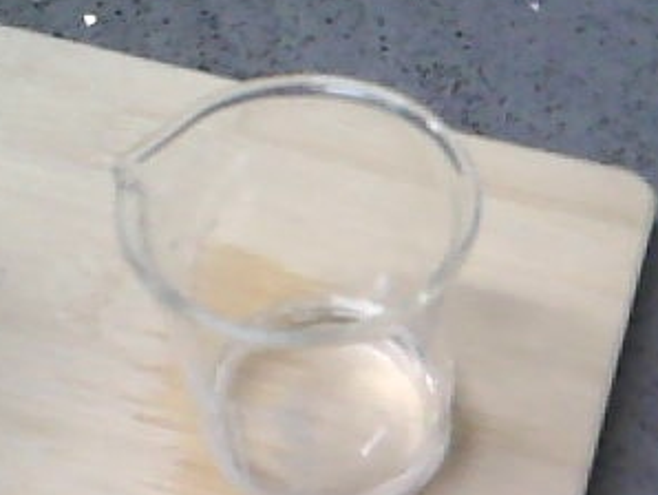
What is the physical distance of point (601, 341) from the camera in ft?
0.661

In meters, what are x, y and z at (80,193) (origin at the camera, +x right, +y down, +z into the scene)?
(-0.051, -0.011, 0.232)

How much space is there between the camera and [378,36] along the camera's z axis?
11.47 inches

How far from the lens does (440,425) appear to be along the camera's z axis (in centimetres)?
19.1

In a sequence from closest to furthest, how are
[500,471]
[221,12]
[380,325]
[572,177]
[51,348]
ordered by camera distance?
[380,325] < [500,471] < [51,348] < [572,177] < [221,12]

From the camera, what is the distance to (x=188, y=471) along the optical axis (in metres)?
0.187

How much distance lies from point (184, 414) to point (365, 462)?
3.4cm

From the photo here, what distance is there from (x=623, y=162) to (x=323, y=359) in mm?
100

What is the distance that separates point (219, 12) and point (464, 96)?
0.072 meters

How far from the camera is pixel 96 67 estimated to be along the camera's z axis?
0.844 ft

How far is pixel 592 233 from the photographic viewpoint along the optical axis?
219 mm

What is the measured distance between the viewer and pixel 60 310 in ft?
0.696

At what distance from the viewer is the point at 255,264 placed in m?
0.217

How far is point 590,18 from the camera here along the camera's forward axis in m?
0.294

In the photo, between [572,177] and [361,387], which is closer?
[361,387]

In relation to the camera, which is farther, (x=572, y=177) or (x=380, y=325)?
(x=572, y=177)

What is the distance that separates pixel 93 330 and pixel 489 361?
0.246 feet

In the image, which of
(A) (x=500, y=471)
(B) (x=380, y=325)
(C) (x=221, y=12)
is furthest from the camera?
(C) (x=221, y=12)

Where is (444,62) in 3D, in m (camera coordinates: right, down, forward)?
(0.030, -0.048, 0.284)

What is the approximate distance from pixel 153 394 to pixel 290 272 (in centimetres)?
3.7

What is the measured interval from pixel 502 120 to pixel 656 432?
9.4 centimetres

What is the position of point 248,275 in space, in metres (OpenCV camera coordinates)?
(-0.016, 0.006, 0.216)

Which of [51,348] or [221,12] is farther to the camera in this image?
[221,12]
